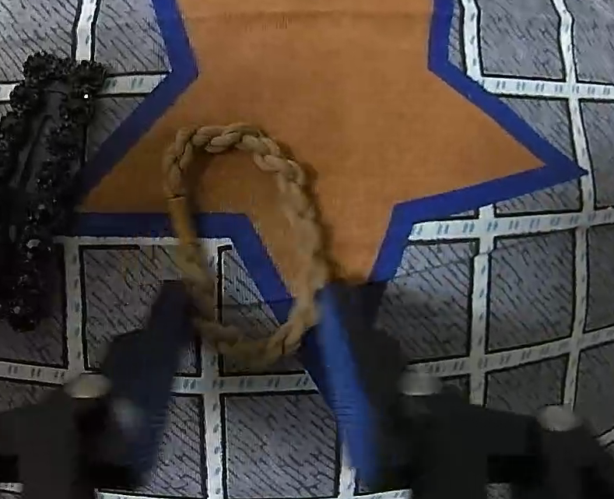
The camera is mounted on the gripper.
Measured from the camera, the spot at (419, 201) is 0.119 metres away.
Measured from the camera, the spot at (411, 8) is 0.116 metres away.
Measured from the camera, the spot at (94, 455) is 0.068 metres away.
